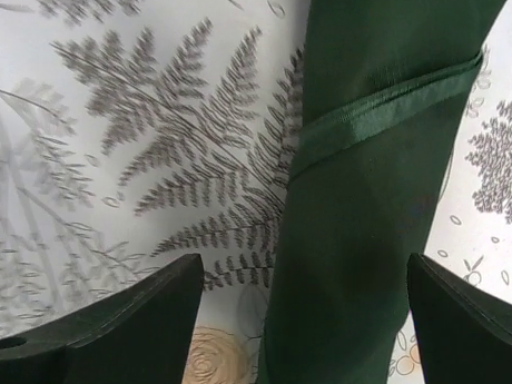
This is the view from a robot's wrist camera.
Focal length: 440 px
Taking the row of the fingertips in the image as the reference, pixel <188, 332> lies below it.
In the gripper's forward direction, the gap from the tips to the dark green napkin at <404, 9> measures 2.0 inches.
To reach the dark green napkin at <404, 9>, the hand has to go right.
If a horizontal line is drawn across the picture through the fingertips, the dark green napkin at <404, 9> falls above it.
